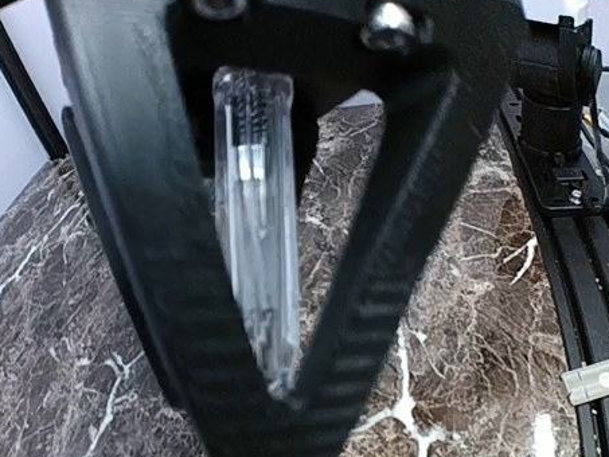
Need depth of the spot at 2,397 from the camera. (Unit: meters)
About 0.338 m
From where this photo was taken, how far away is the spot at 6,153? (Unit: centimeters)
About 65.9 cm
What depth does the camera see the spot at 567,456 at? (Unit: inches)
About 8.6 in
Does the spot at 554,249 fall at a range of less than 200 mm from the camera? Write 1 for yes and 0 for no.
0
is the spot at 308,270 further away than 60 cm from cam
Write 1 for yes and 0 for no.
0
